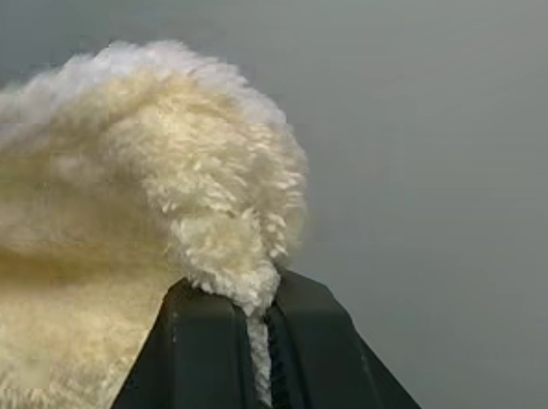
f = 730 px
viewer distance to point (360, 400): 0.072 metres
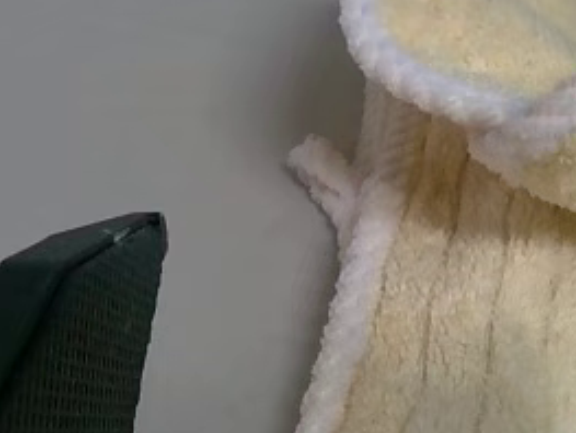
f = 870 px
viewer distance to point (550, 370): 0.167 metres
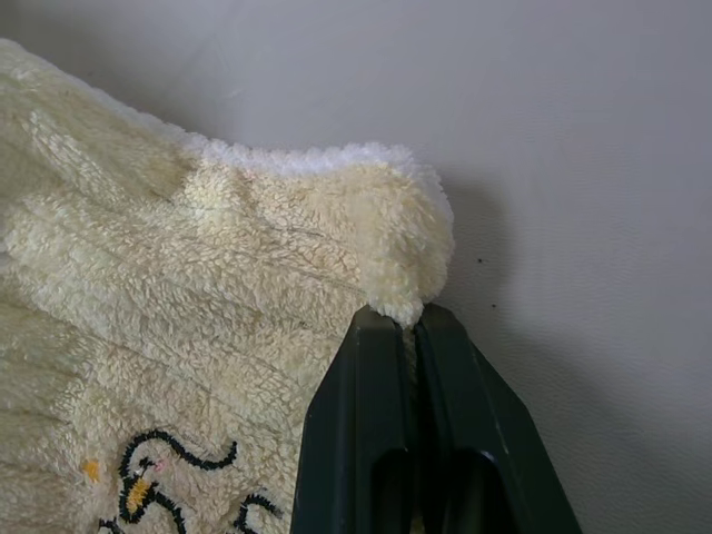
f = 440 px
viewer distance to point (37, 134): 0.105 metres
